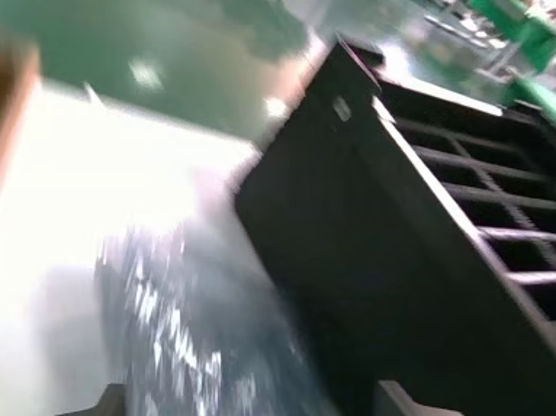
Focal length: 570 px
the packaging at (196, 363) z distance from camera - 35.8cm
range the spot at pixel (103, 25) to the spot at pixel (32, 396) - 202.2cm
the packaging at (196, 363)–the spot at pixel (95, 245) distance - 10.2cm
the spot at pixel (166, 203) observed depth - 44.4cm
the spot at pixel (186, 36) camera depth - 239.4cm
